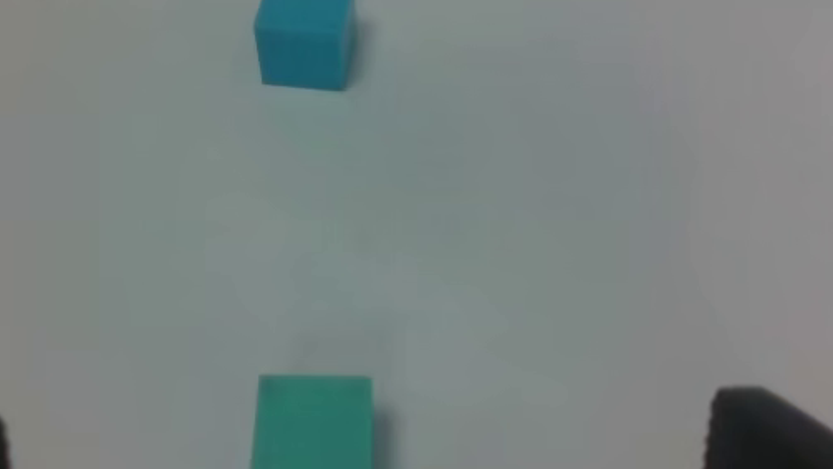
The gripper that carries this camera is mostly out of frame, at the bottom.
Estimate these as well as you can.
In the gripper's frame of reference, is the teal-green cube at pixel <312, 451> up or down from the jaws' axis, and how much? Give it in centimetres. Down by 12.0 centimeters
Would the hand remain short of the teal-green cube at pixel <312, 451> following a 7 centimeters forward move along its axis? Yes
What's the camera's distance to the sky-blue cube at pixel <307, 25>? Give it in centimetres. About 42.7 centimeters
